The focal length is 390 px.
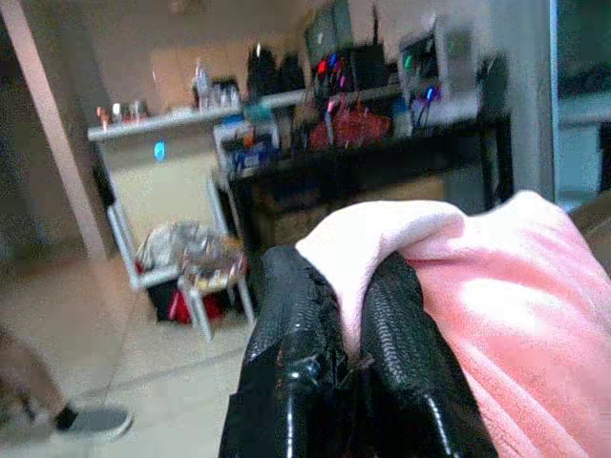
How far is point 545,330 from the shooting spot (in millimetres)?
95

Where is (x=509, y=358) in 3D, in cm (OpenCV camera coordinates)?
(4.5, 2.9, 8.5)

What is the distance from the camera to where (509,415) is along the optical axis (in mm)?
94

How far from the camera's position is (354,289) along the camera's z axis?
7.5 cm

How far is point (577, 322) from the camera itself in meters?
0.103

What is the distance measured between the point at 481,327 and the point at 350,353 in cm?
4.1

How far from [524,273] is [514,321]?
0.044 ft

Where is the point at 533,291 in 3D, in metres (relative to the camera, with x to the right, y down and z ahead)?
(0.058, 0.017, 0.099)

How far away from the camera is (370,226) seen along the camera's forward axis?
3.45 inches

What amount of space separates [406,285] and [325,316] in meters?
0.022

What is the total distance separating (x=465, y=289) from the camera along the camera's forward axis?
101mm

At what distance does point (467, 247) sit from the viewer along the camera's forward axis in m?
0.103

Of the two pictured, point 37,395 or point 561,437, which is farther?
point 37,395

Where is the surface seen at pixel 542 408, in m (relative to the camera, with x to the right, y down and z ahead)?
(0.061, 0.047, 0.100)

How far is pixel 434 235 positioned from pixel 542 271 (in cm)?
3.0

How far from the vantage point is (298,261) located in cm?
8.1

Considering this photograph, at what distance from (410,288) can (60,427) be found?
144.1 cm

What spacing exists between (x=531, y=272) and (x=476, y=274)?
0.013 meters

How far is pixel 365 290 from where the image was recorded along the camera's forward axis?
0.075m
